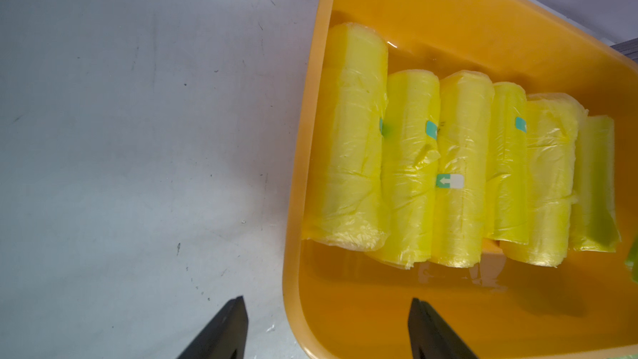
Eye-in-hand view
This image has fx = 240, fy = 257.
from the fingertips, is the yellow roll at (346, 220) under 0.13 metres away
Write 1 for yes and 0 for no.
1
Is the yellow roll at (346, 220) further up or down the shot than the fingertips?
up
